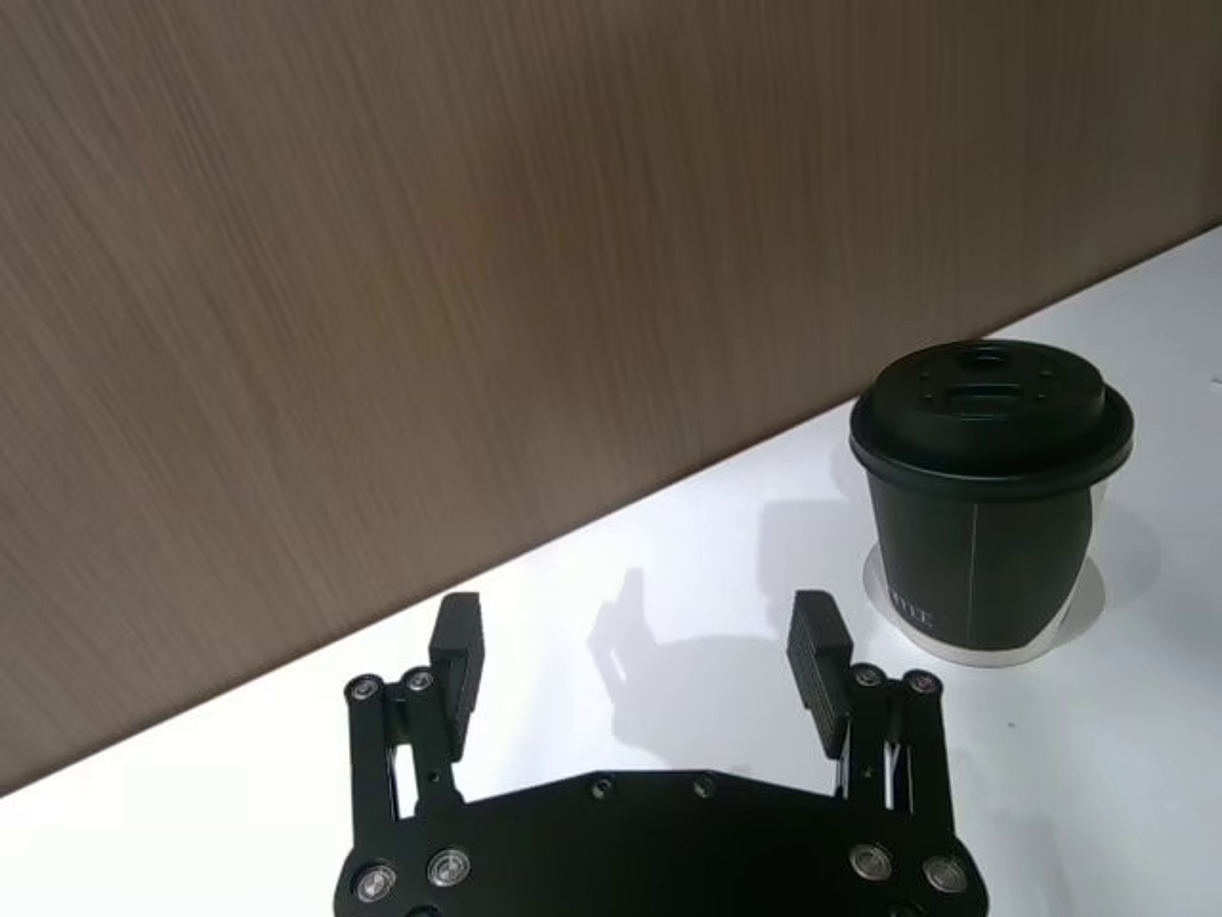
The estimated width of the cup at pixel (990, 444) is 8.7 centimeters.
